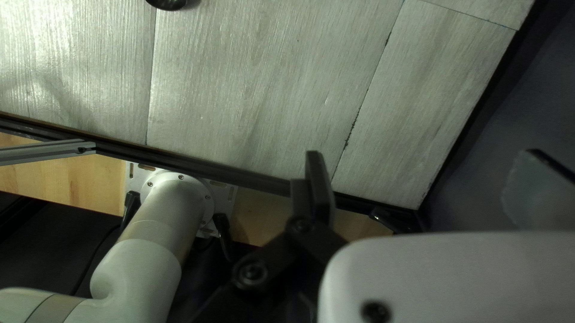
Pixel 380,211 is 27 millimetres above the table.
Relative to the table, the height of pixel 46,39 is 0 millimetres.
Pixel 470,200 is 20 millimetres above the table.
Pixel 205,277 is 27 millimetres above the table.
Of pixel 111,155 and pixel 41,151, pixel 111,155 is lower.
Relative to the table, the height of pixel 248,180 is 17 millimetres.
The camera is 461 millimetres above the table.
